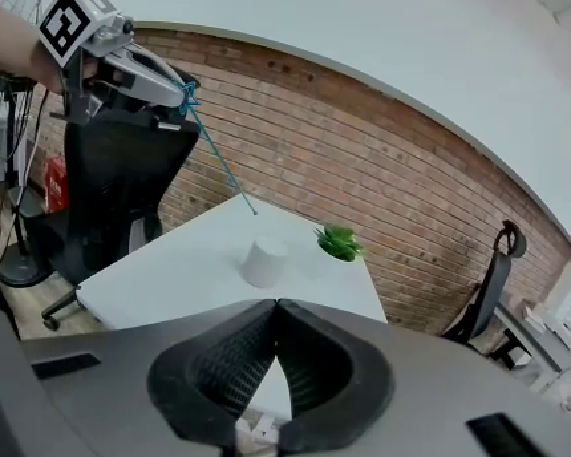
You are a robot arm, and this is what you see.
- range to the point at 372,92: 0.77 meters.
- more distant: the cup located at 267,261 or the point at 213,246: The point at 213,246.
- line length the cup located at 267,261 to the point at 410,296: 1.20 meters.
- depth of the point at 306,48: 0.62 meters.
